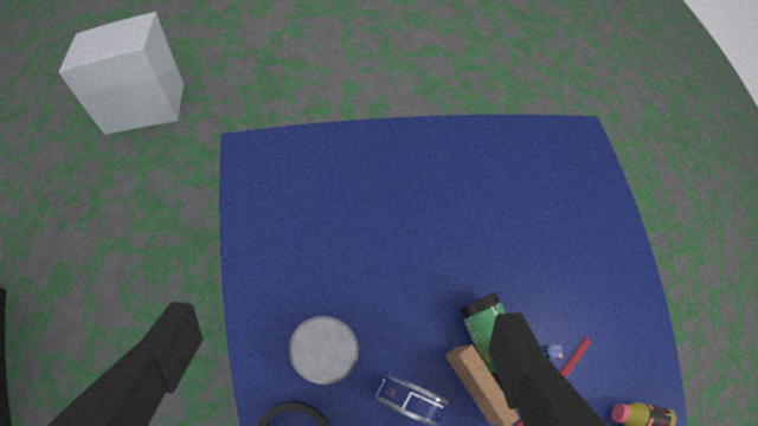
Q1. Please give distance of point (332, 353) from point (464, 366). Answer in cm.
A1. About 16.3 cm

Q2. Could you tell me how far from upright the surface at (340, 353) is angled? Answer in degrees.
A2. About 90 deg

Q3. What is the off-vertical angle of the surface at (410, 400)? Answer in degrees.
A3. About 74 deg

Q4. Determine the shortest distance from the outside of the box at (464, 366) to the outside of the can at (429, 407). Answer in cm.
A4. About 4.2 cm

